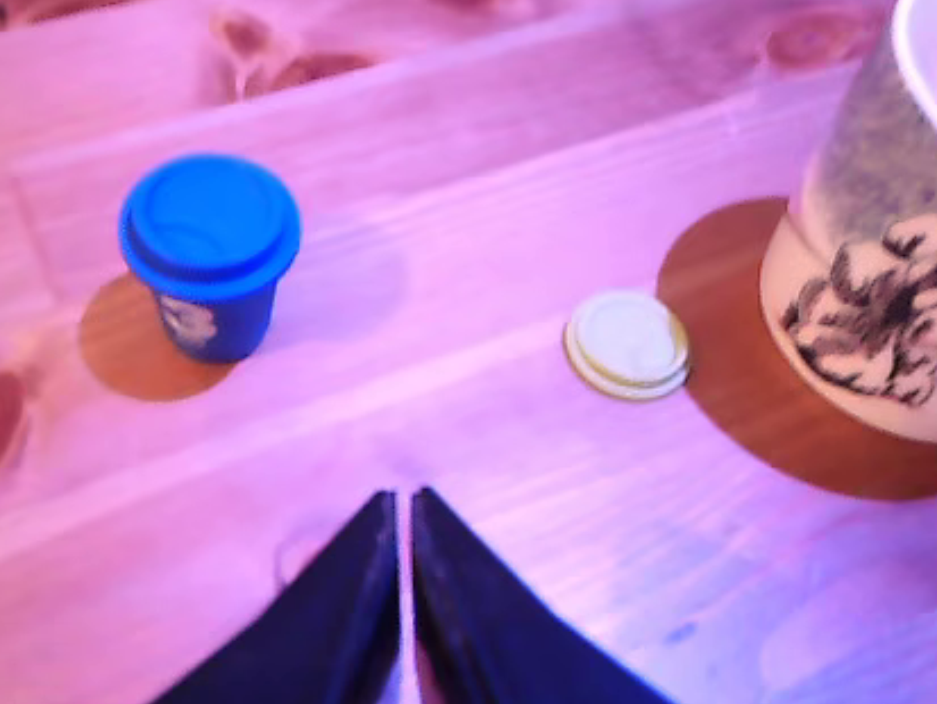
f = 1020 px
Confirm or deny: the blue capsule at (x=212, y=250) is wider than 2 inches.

no

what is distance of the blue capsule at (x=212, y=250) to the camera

20.3 centimeters from the camera.

